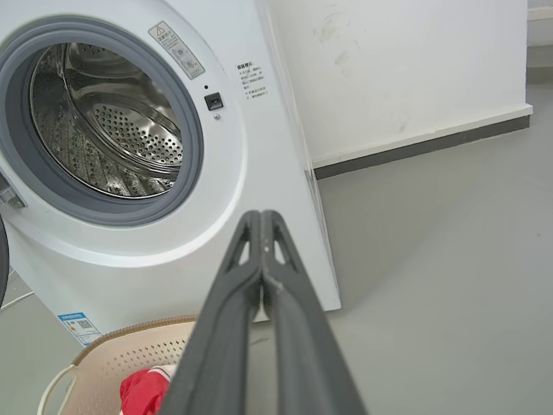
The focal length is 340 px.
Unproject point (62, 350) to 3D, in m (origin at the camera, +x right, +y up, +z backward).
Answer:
(-0.555, -0.371, -0.846)

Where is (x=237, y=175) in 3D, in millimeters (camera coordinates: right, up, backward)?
(-62, 51, -540)

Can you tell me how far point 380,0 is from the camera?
0.901m

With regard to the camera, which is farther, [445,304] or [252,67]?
[445,304]

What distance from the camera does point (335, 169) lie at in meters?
1.172

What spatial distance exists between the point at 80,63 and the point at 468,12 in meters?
1.018

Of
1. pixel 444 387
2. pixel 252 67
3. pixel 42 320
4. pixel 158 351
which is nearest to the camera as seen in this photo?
pixel 252 67

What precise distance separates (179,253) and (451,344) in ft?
1.644

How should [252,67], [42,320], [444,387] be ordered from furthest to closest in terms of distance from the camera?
[42,320]
[444,387]
[252,67]

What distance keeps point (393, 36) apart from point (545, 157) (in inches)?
20.49

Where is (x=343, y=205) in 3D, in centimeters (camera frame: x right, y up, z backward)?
(19.8, 0.8, -103.4)

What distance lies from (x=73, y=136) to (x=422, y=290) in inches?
35.64

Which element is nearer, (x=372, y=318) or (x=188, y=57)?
(x=188, y=57)

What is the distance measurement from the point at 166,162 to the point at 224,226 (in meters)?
0.461

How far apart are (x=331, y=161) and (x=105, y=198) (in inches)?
29.03

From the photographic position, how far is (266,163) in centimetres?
51.0

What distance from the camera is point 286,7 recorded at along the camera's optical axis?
36.04 inches

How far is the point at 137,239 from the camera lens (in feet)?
2.024

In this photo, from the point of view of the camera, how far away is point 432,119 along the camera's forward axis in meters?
1.070

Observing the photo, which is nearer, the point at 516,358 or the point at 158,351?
the point at 516,358

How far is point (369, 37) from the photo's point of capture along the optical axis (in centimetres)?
95.1

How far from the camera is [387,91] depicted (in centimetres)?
102.7

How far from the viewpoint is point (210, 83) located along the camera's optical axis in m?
0.466
